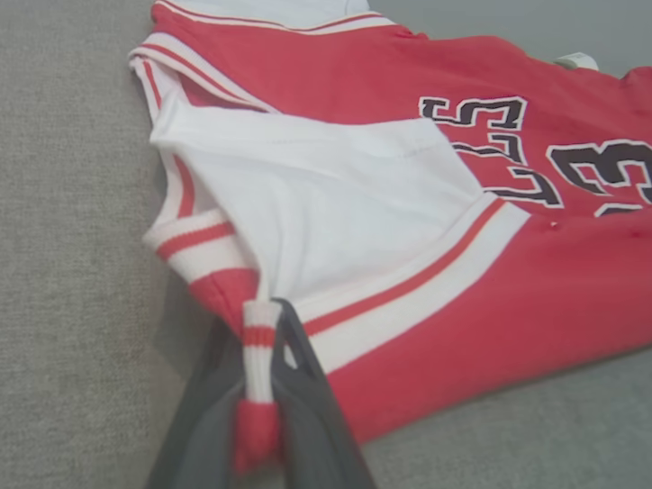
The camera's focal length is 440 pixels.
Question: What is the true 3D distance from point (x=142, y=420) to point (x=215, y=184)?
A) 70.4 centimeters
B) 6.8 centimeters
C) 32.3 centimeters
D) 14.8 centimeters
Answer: B)

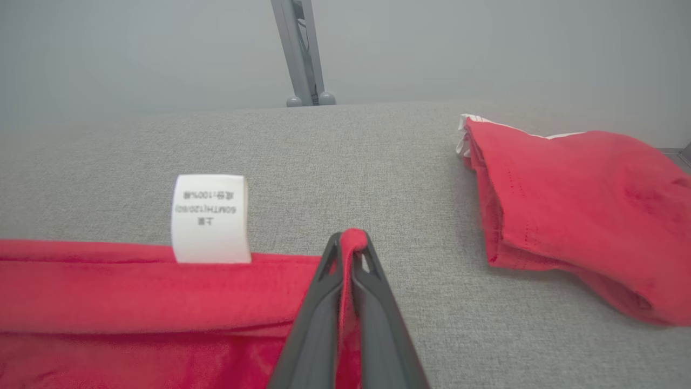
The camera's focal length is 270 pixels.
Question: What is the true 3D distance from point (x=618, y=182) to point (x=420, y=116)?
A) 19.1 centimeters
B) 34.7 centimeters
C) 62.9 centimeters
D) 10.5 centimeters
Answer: A)

